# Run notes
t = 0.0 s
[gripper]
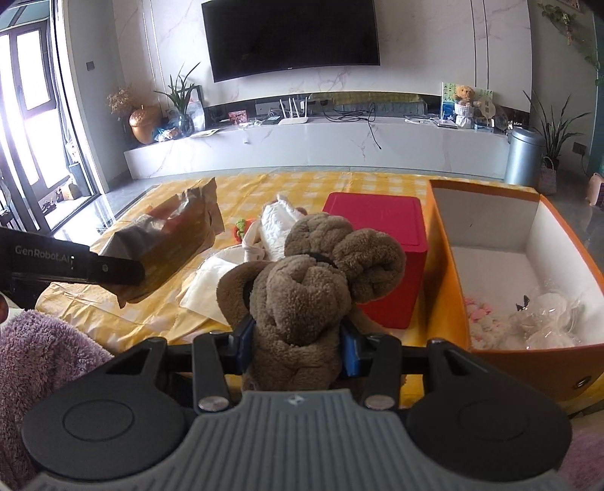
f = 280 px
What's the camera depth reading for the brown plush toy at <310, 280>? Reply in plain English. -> I'd say 0.12 m.
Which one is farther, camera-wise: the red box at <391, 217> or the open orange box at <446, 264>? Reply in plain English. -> The red box is deeper.
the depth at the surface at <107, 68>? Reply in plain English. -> 1.79 m.
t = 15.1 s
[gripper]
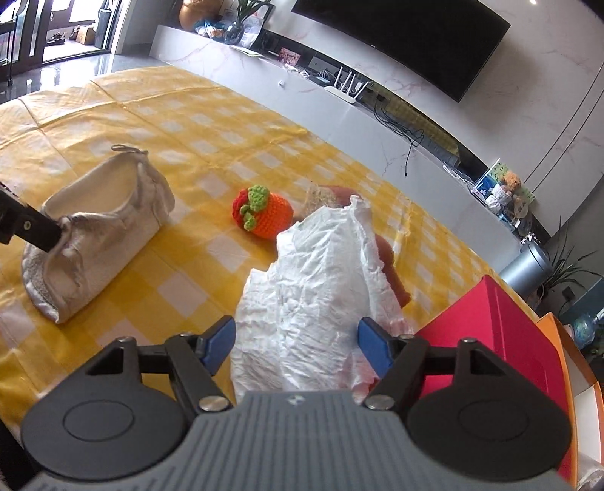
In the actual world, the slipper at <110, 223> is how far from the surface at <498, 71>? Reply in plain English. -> approx 1.97 m
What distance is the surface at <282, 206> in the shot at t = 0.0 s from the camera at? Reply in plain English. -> That's 0.41 m.
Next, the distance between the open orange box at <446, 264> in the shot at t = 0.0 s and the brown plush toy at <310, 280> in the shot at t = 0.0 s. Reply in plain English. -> My estimate is 0.19 m.
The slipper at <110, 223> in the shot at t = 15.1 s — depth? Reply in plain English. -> It's roughly 0.15 m from the lens.
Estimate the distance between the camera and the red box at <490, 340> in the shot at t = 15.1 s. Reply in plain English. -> Estimated at 0.11 m.
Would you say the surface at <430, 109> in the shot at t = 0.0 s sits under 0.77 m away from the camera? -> nope
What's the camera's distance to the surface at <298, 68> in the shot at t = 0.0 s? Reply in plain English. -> Depth: 1.63 m.
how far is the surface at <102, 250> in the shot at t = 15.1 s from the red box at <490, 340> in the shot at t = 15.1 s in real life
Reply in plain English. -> Somewhere around 0.23 m.
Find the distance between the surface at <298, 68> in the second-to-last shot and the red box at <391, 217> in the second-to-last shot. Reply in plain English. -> About 1.81 m.
